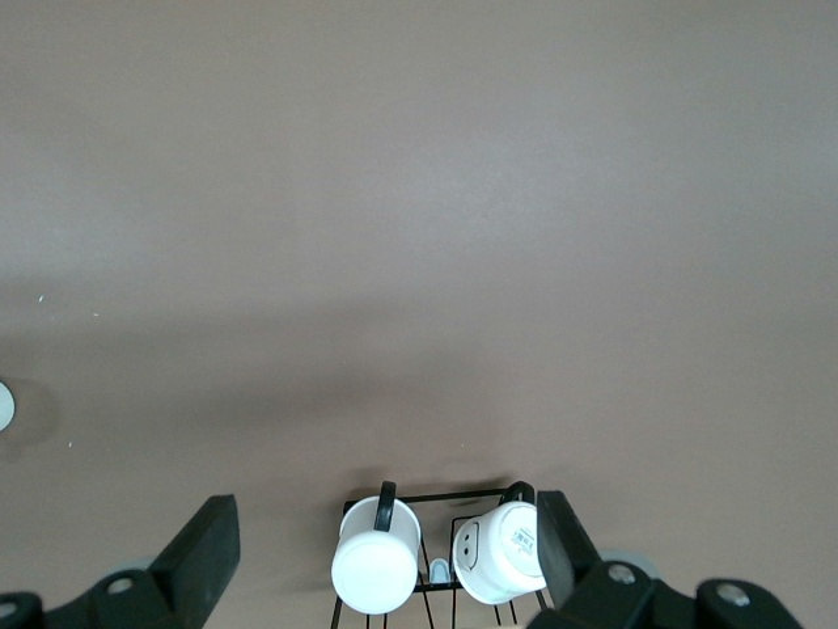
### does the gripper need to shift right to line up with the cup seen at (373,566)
Nope

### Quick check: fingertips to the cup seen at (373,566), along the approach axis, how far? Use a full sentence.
Looking down the gripper's axis, the fingertips are behind the cup seen at (373,566) by 12.3 inches.

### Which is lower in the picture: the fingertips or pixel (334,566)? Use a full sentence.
Pixel (334,566) is lower in the picture.

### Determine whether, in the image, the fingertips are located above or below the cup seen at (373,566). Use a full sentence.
In the image, the fingertips are above the cup seen at (373,566).

